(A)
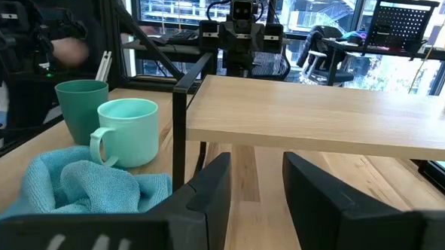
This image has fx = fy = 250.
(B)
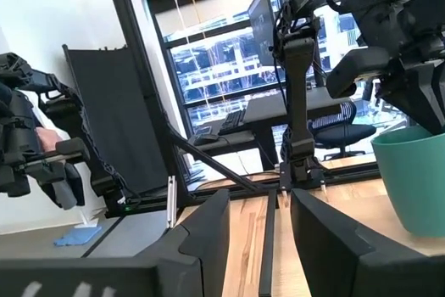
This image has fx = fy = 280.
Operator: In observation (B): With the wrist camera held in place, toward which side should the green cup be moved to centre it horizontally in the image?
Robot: Left
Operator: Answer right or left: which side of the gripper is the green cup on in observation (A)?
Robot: Left
